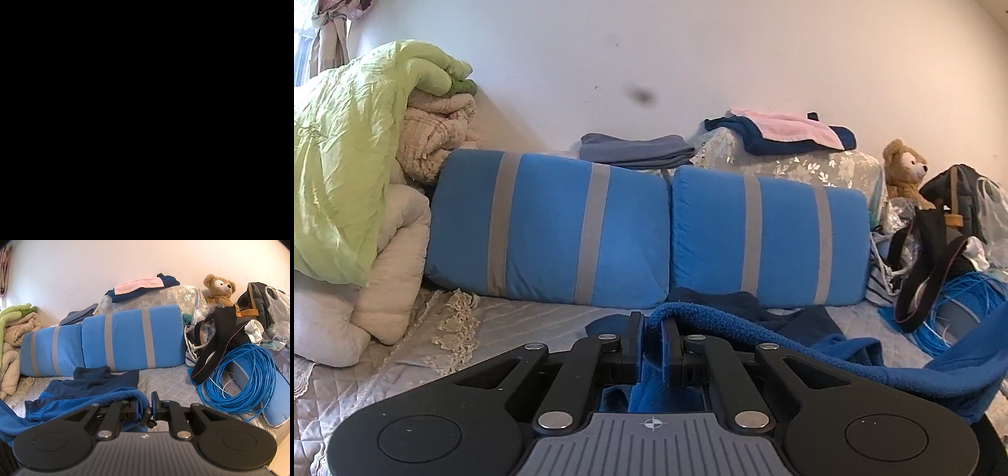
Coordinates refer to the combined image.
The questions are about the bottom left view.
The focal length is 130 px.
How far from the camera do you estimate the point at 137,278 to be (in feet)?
2.68

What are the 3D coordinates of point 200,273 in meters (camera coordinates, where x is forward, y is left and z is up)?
(0.787, -0.421, 0.687)

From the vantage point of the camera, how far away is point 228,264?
2.372ft

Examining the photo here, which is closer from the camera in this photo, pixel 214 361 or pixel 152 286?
pixel 214 361

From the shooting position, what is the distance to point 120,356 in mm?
708

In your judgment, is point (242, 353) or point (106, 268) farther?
point (106, 268)

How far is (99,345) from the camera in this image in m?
0.70

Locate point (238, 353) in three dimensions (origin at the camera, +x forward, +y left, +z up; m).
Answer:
(0.454, -0.386, 0.041)

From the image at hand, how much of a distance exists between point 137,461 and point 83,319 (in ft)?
2.98

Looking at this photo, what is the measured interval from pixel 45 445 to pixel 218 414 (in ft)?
0.31

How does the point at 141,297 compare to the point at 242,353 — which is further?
the point at 141,297

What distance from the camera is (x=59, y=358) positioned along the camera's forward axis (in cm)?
69.4

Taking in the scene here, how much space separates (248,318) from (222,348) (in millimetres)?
296

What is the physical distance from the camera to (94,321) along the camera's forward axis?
0.69 metres

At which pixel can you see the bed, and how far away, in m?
(168, 383), 0.585 m

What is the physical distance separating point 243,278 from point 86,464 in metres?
1.41

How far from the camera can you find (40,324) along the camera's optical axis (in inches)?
35.94

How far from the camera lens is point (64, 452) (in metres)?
0.04
